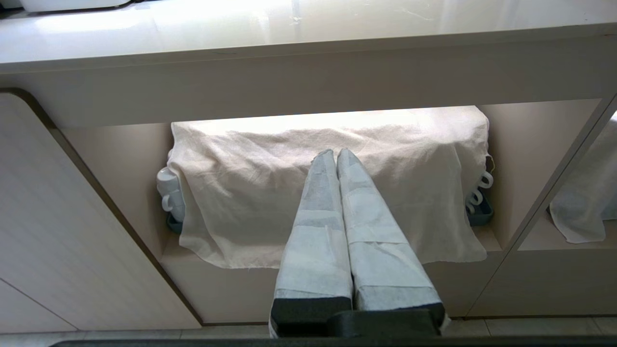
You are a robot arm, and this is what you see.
deeper of the point at (449, 41) and the point at (119, 126): The point at (119, 126)
point-to-point distance the point at (119, 126)–the point at (556, 53): 28.3 inches
depth to the point at (536, 285): 32.6 inches
farther from lens, the point at (433, 187) or the point at (556, 53): The point at (433, 187)
distance the point at (536, 285) to the point at (433, 187): 17.8 inches
estimated 3D distance, the point at (93, 151) to the point at (449, 41): 23.0 inches
depth at the point at (93, 151): 21.6 inches
